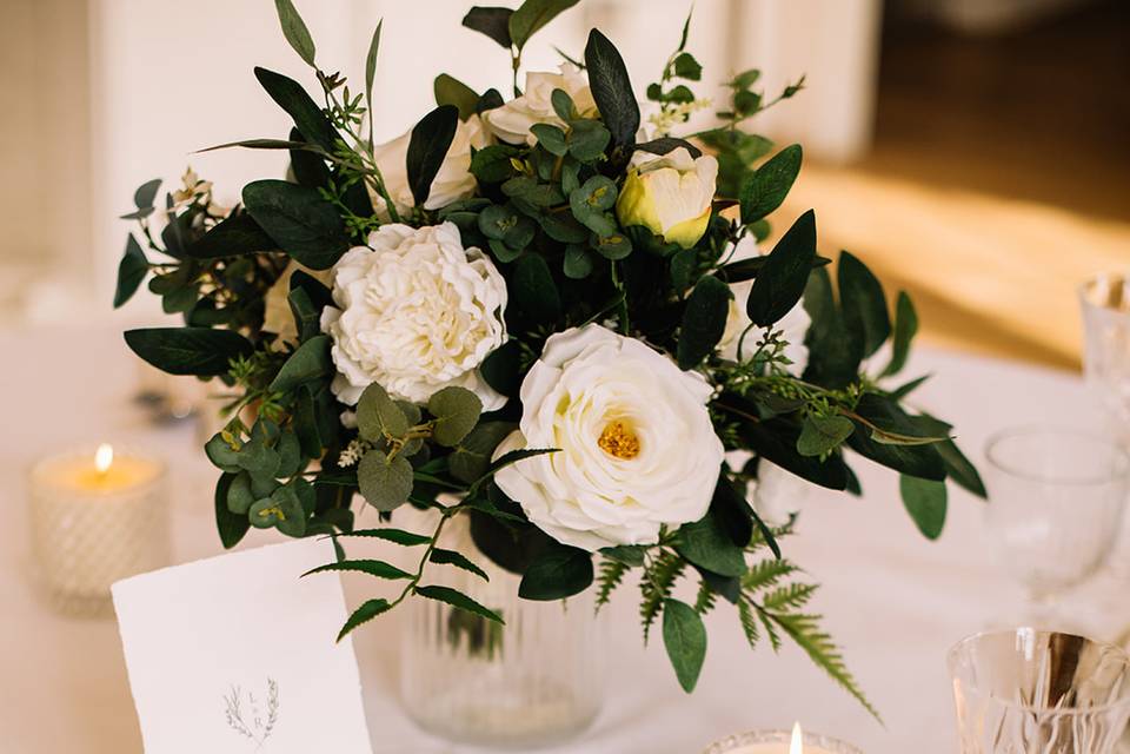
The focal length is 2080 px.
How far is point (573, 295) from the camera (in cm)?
106.8
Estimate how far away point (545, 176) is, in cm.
102.6
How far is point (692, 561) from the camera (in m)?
1.071
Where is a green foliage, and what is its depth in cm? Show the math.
Position in the image: (430, 149)
Edges: (413, 198), (445, 105)
Size in pixels = √((445 − 413)² + (198 − 105)²) = 98 px
Actual size ≈ 5.0 cm
Depth = focal length × actual size ÷ size in pixels = 2080 × 5.0 ÷ 98 = 106.1 cm
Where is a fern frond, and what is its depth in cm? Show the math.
Position in the image: (821, 652)
Edges: (766, 612), (881, 721)
Size in pixels = √((881 − 766)² + (721 − 612)²) = 158 px
Actual size ≈ 8.7 cm
Depth = focal length × actual size ÷ size in pixels = 2080 × 8.7 ÷ 158 = 114.5 cm
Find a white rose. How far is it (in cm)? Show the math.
Position in the image: (612, 442)
Edges: (577, 329), (640, 543)
Size in pixels = √((640 − 577)² + (543 − 329)²) = 223 px
Actual size ≈ 10.8 cm
Depth = focal length × actual size ÷ size in pixels = 2080 × 10.8 ÷ 223 = 100.7 cm
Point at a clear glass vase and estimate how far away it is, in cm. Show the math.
Position in the image: (499, 660)
Edges: (407, 617), (600, 705)
Size in pixels = √((600 − 407)² + (705 − 617)²) = 212 px
Actual size ≈ 12.0 cm
Depth = focal length × actual size ÷ size in pixels = 2080 × 12.0 ÷ 212 = 117.7 cm
